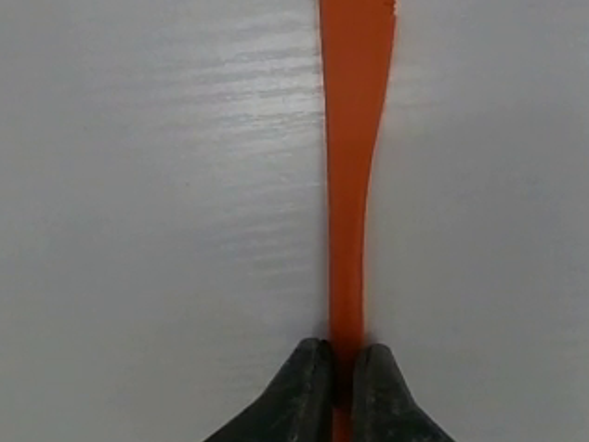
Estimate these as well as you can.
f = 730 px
| point (62,75) observed depth | 15 cm |
| point (106,327) depth from viewpoint | 16 cm |
| point (264,312) distance from point (545,147) | 6 cm |
| point (264,312) depth from viewpoint | 15 cm |
| point (402,95) depth value | 14 cm |
| point (170,201) camera depth | 15 cm |
| point (12,246) range from camera | 16 cm |
| point (545,147) depth from viewpoint | 13 cm |
